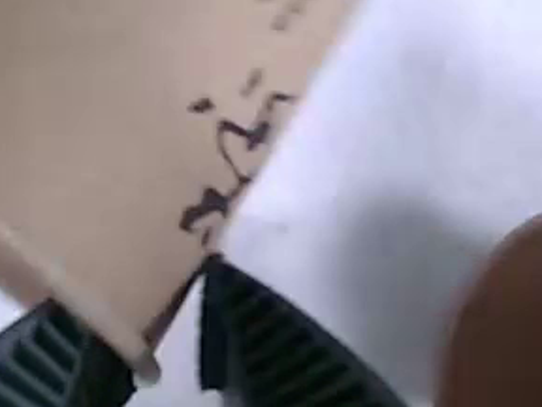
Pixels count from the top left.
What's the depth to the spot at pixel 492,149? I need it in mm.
about 197 mm

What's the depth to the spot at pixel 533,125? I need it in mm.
about 197 mm

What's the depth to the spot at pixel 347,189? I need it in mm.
about 193 mm

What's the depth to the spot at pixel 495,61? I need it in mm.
about 193 mm

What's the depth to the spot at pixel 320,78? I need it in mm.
about 187 mm

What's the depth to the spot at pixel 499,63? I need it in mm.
about 193 mm

